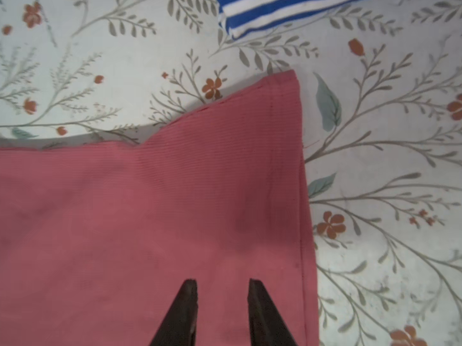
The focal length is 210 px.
From the fingertips, how far forward (along the gripper axis) is the red cloth at (65, 241)? Roughly 0.051 meters.
does the gripper need to shift right to line up with the red cloth at (65, 241)
True or false? False.
I need to know whether the striped cloth at (253, 7) is less than 0.3 meters from the hand's fingertips. True or false? True.
